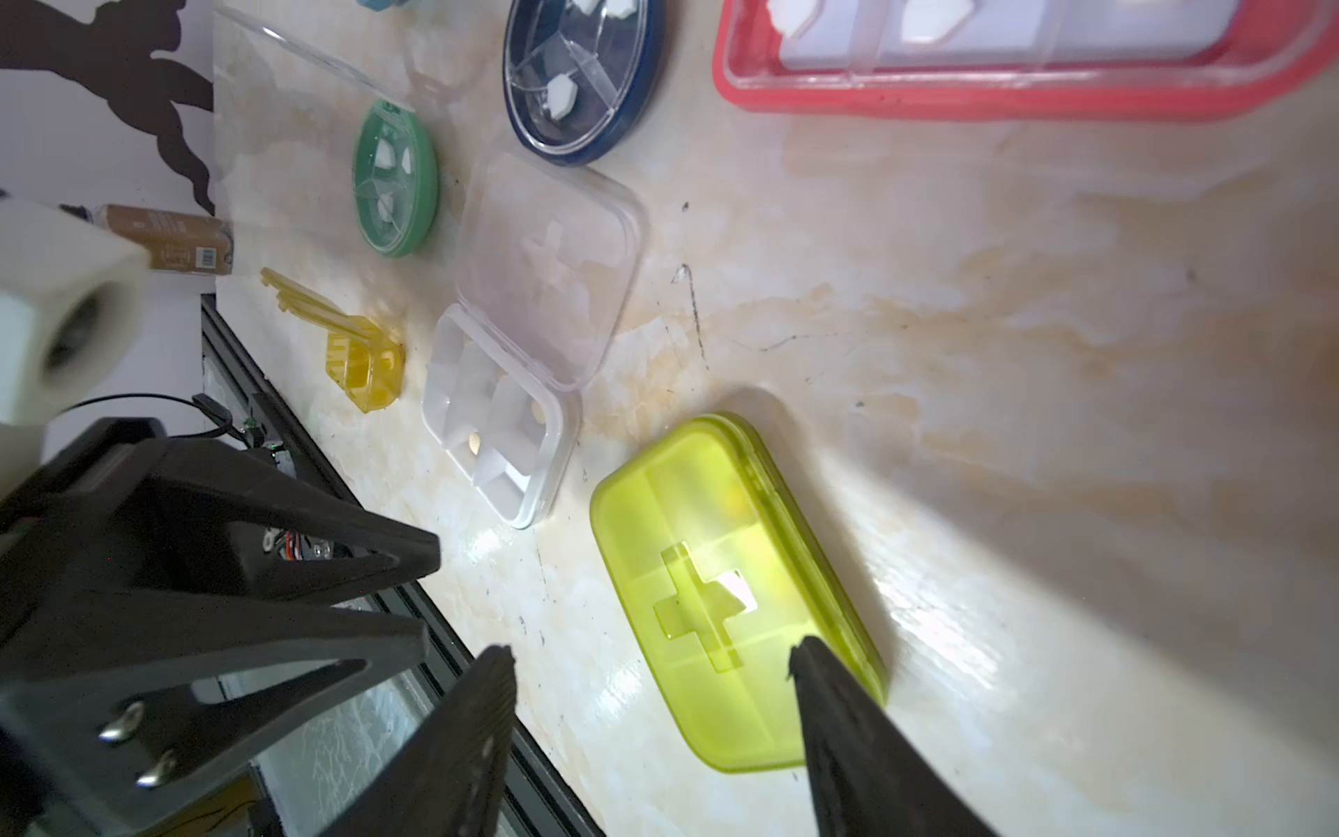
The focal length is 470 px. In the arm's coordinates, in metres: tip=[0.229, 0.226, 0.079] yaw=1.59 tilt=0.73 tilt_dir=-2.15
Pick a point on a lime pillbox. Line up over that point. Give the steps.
Lime pillbox: at (724, 580)
Where the gripper would land: (766, 580)
Error right in the image ~ -0.014 m
Error up in the image ~ -0.003 m
Image right, in the arm's axes = (cos(yaw), sin(yaw)) = (cos(1.59), sin(1.59)) = (-0.019, 1.000)
Image up, in the arm's axes = (-sin(yaw), cos(yaw)) = (-1.000, -0.019)
Move = error right * image right + error up * image up = -0.014 * (-0.019, 1.000) + (-0.003) * (-1.000, -0.019) = (0.003, -0.014) m
New position = tip + move = (0.229, 0.226) + (0.003, -0.014) = (0.232, 0.212) m
Length of the move = sqrt(0.003**2 + (-0.014)**2) = 0.014 m
Lined up already (within 0.02 m)? 0.014 < 0.02, so yes
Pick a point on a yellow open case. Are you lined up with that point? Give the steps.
Yellow open case: at (362, 363)
Where the gripper would land: (766, 580)
Error right in the image ~ -0.265 m
Error up in the image ~ 0.060 m
Image right, in the arm's axes = (cos(yaw), sin(yaw)) = (cos(1.59), sin(1.59)) = (-0.019, 1.000)
Image up, in the arm's axes = (-sin(yaw), cos(yaw)) = (-1.000, -0.019)
Move = error right * image right + error up * image up = -0.265 * (-0.019, 1.000) + 0.060 * (-1.000, -0.019) = (-0.055, -0.266) m
New position = tip + move = (0.229, 0.226) + (-0.055, -0.266) = (0.174, -0.040) m
Length of the move = sqrt((-0.055)**2 + (-0.266)**2) = 0.272 m
Lined up (within 0.02 m)? 0.272 >= 0.02, so no
